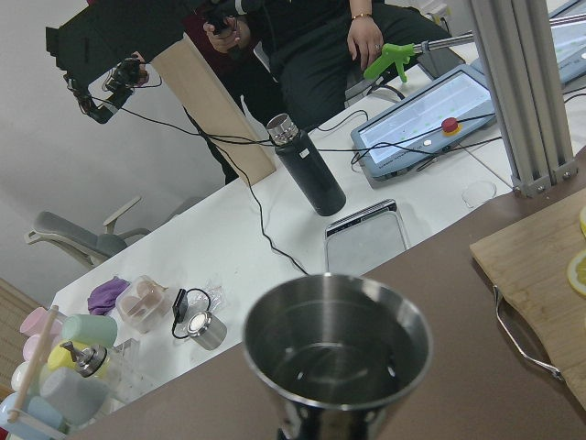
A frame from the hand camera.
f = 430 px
**Give me the depth of the point at (x=164, y=340).
[A] 89.1 cm [B] 183.5 cm**
A

**Give me the depth of the point at (x=280, y=278).
[A] 54.6 cm [B] 83.8 cm [C] 128.5 cm**
B

**Give me the depth of the cup at pixel (x=337, y=354).
[A] 58.3 cm [B] 37.2 cm [C] 23.7 cm [D] 91.5 cm**
C

**Give me the depth of the point at (x=131, y=182).
[A] 463.6 cm [B] 248.3 cm**
B

**Give me the depth of the point at (x=513, y=74).
[A] 26.1 cm [B] 43.0 cm**
B

**Give me the depth of the point at (x=286, y=86).
[A] 346.7 cm [B] 131.7 cm [C] 213.7 cm [D] 562.3 cm**
B

**How far does the point at (x=286, y=86) sit from the cup at pixel (x=337, y=354)?
[A] 118.9 cm [B] 209.4 cm**
A

**please estimate depth for the point at (x=490, y=203)
[A] 87.5 cm [B] 140.8 cm [C] 54.4 cm**
C

